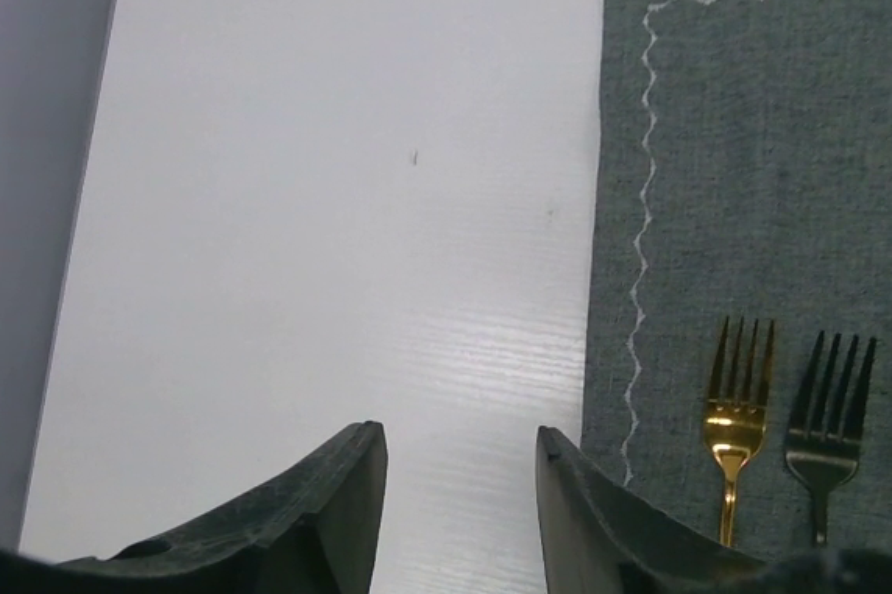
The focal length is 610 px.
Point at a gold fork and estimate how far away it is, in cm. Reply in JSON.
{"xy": [735, 407], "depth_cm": 24.5}
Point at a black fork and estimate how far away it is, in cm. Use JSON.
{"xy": [828, 412], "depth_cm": 23.6}
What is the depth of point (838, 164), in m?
0.245
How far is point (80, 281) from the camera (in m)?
0.338
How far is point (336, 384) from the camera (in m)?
0.294
